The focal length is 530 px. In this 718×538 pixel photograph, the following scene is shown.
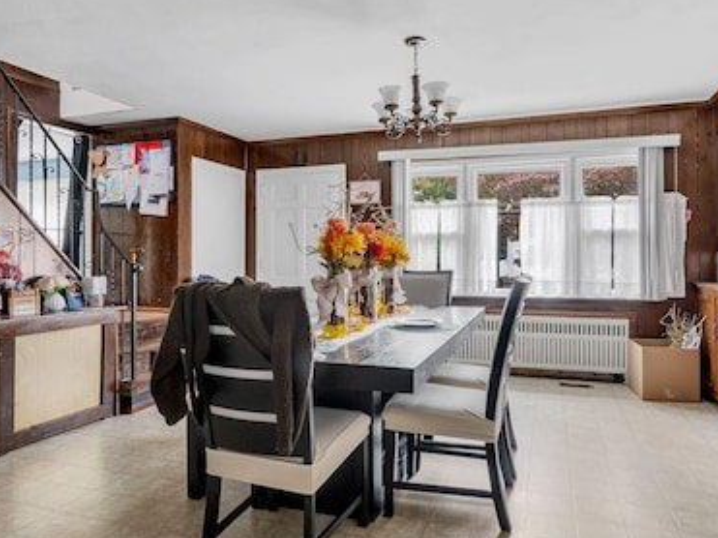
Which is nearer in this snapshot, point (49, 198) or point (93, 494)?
point (93, 494)

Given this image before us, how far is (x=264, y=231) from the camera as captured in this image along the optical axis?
20.2 ft

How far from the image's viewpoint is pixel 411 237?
17.9 ft

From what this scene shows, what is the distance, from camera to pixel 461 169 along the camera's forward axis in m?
5.28

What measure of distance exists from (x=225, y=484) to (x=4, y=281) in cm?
203

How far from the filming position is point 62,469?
3.08 m

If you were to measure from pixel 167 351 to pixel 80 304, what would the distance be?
2425 mm

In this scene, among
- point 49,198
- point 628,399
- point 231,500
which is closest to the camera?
point 231,500

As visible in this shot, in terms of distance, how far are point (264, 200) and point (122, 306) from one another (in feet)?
6.25

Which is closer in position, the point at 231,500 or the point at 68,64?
the point at 231,500

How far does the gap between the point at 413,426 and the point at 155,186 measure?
4.11 metres

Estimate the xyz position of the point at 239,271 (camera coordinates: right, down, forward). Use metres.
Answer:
(-1.37, 0.03, 6.24)

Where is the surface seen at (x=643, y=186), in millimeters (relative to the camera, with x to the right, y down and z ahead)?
(2562, -739, 4549)

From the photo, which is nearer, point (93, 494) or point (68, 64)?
point (93, 494)

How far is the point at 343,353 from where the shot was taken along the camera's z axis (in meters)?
2.18

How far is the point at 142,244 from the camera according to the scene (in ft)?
18.3

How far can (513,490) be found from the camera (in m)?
2.63

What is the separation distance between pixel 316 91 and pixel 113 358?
102 inches

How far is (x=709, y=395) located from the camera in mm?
4121

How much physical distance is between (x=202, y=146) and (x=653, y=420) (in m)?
4.79

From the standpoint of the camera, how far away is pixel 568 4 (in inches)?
107

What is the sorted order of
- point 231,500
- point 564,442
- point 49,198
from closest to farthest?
point 231,500, point 564,442, point 49,198

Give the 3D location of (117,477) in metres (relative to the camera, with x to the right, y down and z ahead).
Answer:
(-1.29, 1.12, 2.95)
